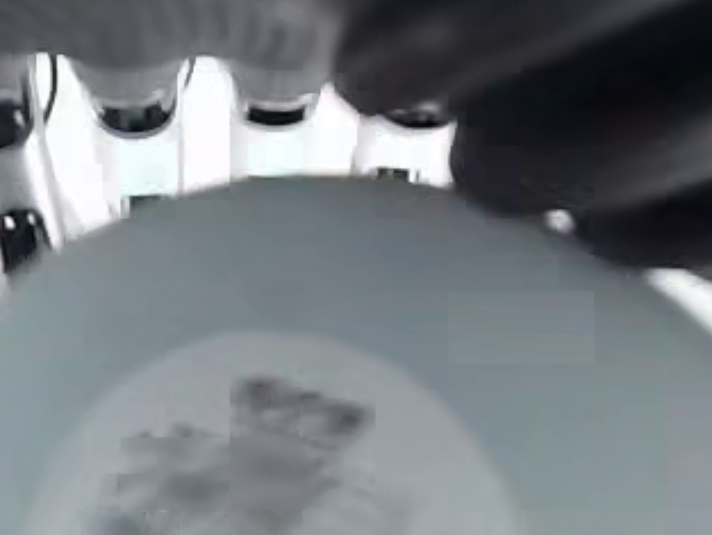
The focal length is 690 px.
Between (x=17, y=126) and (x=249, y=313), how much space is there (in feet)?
0.246

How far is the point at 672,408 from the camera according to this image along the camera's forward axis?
6.1 cm

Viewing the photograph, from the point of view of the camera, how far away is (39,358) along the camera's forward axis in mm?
61

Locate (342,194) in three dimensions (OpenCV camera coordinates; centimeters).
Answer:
(-0.1, -0.7, 6.9)

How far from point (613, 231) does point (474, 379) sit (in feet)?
0.060

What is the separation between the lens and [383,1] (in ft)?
0.195

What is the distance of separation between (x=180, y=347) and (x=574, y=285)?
0.037 m

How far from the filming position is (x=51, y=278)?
0.216 ft

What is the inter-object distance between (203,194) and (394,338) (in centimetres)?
2.4

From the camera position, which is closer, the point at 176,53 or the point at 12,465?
the point at 12,465

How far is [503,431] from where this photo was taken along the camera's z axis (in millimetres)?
62

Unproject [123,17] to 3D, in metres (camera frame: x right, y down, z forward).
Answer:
(-0.024, -0.026, 0.073)

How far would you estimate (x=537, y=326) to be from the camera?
0.214ft

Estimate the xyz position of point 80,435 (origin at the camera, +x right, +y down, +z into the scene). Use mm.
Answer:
(-25, 15, 58)

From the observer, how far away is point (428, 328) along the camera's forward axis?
0.065m

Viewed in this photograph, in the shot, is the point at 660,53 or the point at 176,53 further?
the point at 176,53

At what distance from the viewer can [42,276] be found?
0.066 m

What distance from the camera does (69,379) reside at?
60 millimetres

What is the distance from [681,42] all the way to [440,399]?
0.032 meters
